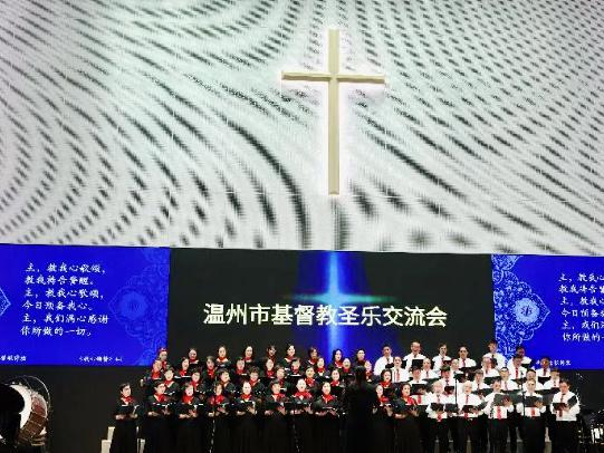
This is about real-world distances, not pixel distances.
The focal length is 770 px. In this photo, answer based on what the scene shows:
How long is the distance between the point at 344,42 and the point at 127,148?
3.93 m

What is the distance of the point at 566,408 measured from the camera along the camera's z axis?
10.2 metres

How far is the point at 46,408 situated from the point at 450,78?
8022 millimetres

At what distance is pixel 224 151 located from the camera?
12.1 meters

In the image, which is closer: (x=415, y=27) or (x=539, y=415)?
(x=539, y=415)

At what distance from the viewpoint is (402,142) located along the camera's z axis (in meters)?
12.4

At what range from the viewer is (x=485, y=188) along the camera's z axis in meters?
12.5

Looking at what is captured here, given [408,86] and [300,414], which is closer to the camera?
[300,414]

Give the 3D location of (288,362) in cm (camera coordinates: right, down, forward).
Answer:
(-19, 194, 1099)

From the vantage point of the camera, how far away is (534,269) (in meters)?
12.4

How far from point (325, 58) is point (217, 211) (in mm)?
3101

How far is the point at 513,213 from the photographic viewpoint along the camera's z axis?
12.5 meters

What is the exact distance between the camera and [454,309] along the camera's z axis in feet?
40.1

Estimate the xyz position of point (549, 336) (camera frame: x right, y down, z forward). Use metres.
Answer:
(3.96, 1.76, 12.27)

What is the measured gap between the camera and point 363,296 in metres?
12.0

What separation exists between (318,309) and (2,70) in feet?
20.2

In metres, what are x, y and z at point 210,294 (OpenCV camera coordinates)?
(-1.41, 1.04, 11.80)

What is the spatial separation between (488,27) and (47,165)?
7548 millimetres

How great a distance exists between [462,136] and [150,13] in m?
5.46

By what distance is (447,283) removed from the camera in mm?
12286
